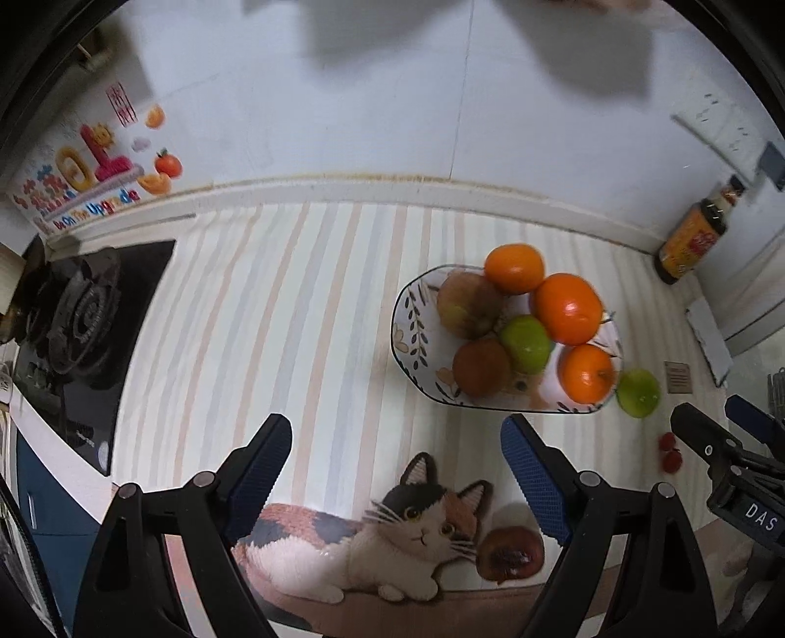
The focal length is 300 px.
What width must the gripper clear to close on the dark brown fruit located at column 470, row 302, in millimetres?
61 mm
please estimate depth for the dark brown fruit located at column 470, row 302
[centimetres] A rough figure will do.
26 cm
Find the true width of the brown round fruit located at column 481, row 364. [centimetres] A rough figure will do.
5 cm
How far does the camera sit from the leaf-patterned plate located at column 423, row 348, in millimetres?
303 mm
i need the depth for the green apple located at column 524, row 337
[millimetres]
258 mm
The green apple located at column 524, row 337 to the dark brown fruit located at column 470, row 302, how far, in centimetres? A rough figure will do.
6 cm
